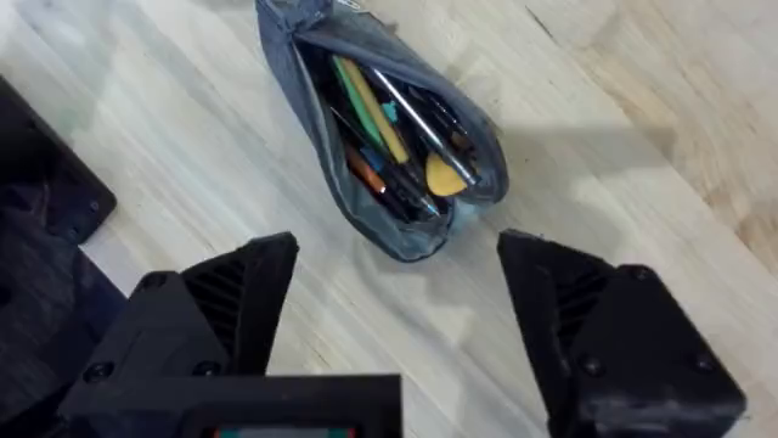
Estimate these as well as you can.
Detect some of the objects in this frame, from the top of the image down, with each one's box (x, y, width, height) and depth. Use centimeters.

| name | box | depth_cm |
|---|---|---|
| gray pencil case | [256, 0, 253, 262] | 27.8 |
| green pen | [332, 55, 53, 96] | 34.1 |
| yellow wooden tool | [338, 57, 72, 107] | 33.6 |
| black pen | [408, 86, 60, 50] | 33.4 |
| black pen | [329, 106, 111, 111] | 33.8 |
| orange pen | [345, 145, 42, 50] | 34.5 |

